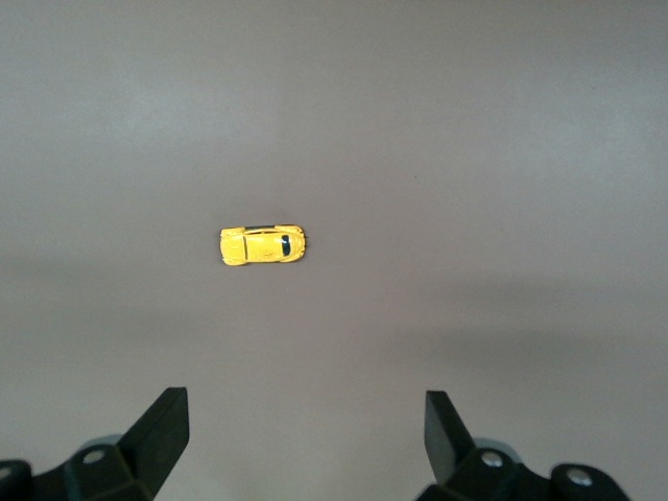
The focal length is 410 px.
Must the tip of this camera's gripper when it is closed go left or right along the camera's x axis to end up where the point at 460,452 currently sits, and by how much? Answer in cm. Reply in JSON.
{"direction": "right", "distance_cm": 4.6}

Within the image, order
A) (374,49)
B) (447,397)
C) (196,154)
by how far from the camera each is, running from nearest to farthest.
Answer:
(447,397) < (374,49) < (196,154)

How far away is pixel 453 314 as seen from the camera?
52.8 centimetres

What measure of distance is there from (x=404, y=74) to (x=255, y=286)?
0.322 m

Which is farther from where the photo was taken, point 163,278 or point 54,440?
point 54,440

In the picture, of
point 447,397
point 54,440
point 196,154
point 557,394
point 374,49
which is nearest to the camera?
point 447,397

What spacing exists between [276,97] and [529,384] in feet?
1.636

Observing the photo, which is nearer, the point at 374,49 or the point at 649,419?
the point at 374,49

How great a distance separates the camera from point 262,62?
1.578 feet

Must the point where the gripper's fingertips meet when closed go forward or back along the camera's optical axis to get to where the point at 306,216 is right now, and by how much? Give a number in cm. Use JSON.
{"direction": "forward", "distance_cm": 35.0}

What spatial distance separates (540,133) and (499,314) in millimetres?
231

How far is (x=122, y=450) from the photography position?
0.113m

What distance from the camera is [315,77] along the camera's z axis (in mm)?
482

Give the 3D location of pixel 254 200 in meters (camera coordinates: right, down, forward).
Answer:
(-0.105, -0.065, 0.513)

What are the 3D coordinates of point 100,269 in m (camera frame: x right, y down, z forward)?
(-0.314, 0.024, 0.534)

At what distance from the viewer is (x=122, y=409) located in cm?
56.9

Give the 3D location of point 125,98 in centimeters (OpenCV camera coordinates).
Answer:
(-26.0, -18.9, 49.4)

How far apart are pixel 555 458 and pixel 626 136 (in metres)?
0.438

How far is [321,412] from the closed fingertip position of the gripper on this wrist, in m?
0.428

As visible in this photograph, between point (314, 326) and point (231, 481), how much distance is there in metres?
0.271

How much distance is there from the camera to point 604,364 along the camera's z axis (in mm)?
531

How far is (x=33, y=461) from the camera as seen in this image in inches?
23.07

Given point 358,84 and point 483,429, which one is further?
point 483,429

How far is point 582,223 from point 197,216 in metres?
0.487

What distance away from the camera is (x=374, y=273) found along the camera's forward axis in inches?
20.59

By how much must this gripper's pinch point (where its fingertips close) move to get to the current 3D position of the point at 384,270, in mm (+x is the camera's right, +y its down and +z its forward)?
(73, -36, 358)

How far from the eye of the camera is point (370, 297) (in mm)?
529
